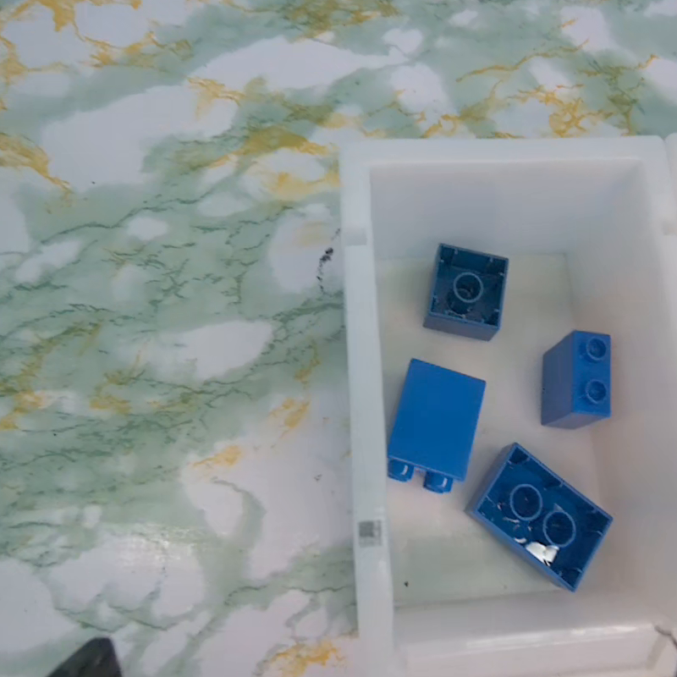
Operator: How far should the jaws open to grab the blue lego at column 525, row 505?
Robot: 0.033 meters
Operator: Please tell me the depth of the blue brick at column 576, row 367 as seen from the camera.
Robot: 0.227 meters
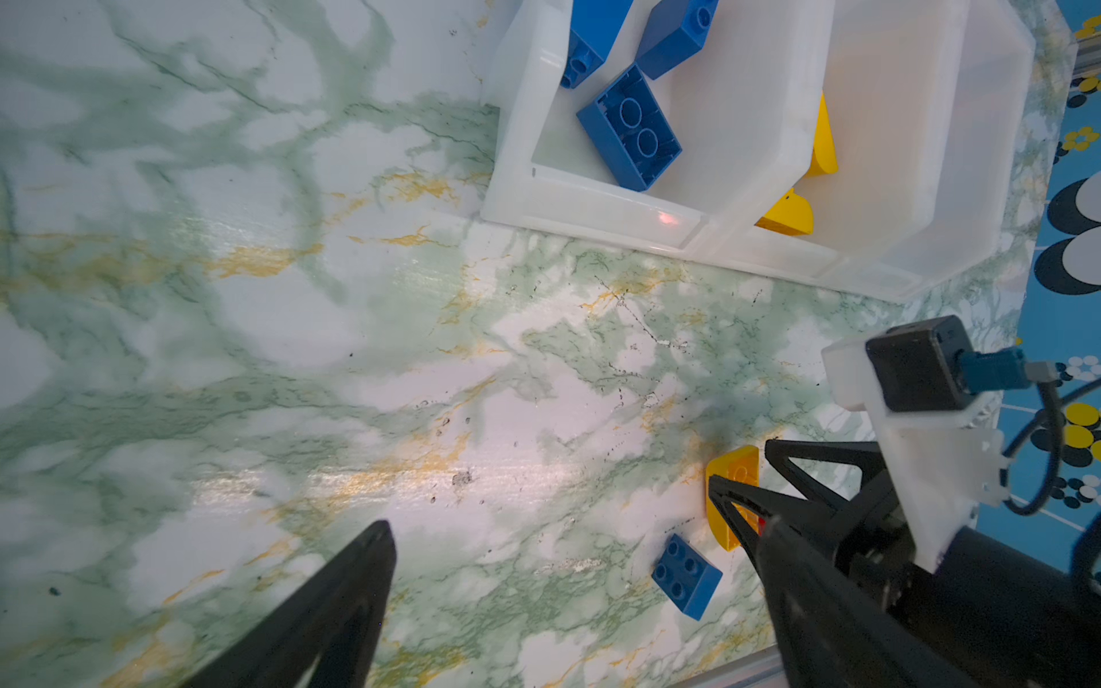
Operator: Please tell me the depth of the blue lego at column 625, row 122 as seen from the camera.
Robot: 0.191 meters
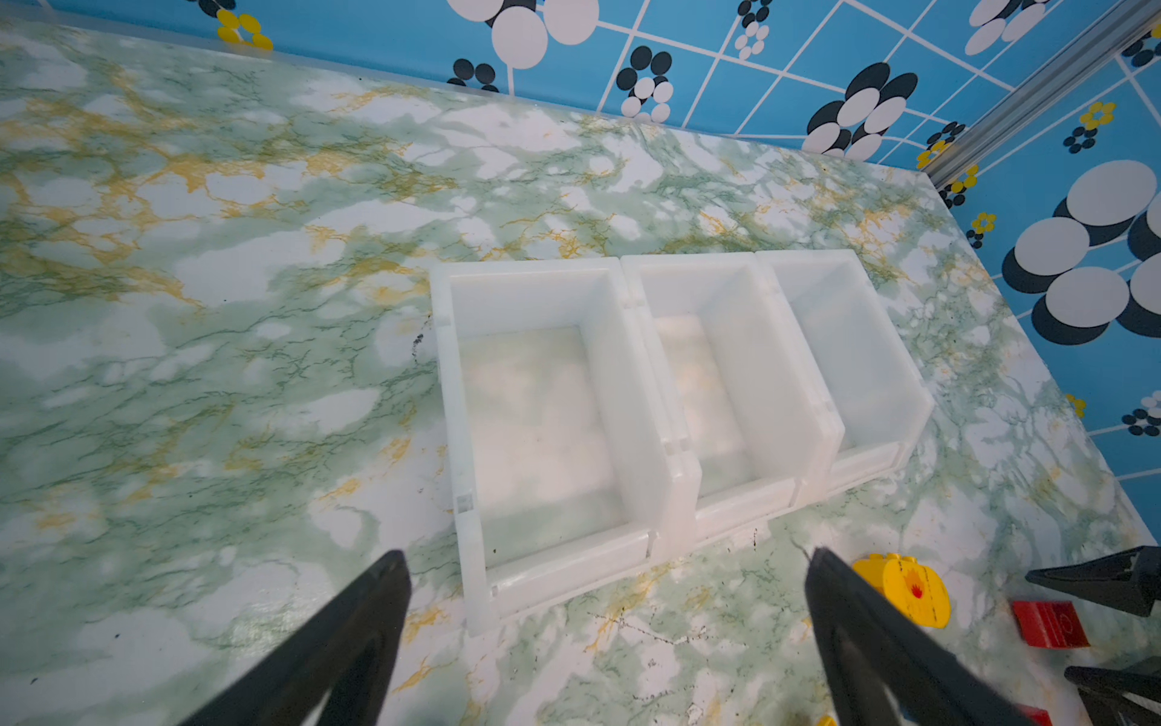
Operator: Please tell me the depth of the small red two-stud plastic brick at column 1050, row 624 as seen from the camera.
Robot: 0.343 meters
